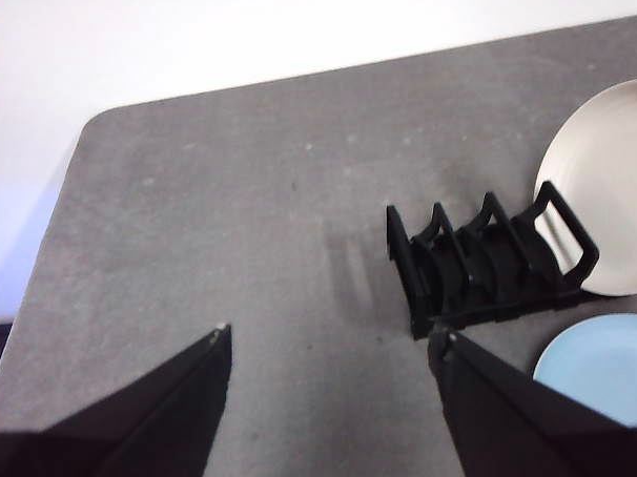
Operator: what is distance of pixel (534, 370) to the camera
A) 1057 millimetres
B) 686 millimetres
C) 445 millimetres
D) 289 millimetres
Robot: C
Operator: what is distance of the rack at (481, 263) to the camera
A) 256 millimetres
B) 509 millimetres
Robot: B
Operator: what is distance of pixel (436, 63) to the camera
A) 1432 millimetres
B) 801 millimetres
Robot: B
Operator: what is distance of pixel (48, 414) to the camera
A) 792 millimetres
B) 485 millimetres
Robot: B
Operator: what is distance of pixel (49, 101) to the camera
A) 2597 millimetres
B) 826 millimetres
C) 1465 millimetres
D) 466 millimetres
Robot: B
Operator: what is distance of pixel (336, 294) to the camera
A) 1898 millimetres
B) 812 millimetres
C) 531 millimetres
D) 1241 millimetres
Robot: C
